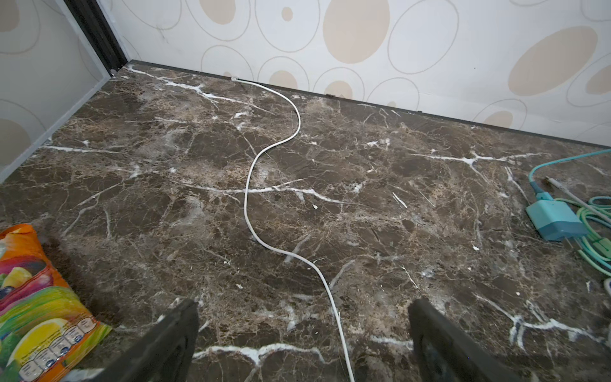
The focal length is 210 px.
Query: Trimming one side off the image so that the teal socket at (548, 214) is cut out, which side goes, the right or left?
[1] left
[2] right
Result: 2
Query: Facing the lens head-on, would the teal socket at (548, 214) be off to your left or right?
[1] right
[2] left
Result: 2
